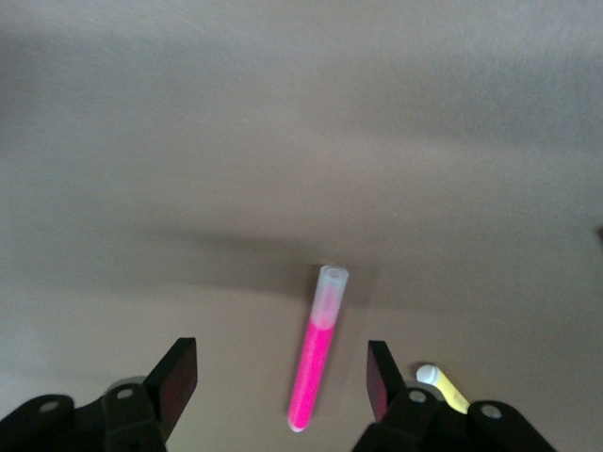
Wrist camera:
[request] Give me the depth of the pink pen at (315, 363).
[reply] 22.6 centimetres
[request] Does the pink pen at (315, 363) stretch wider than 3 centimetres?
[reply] no
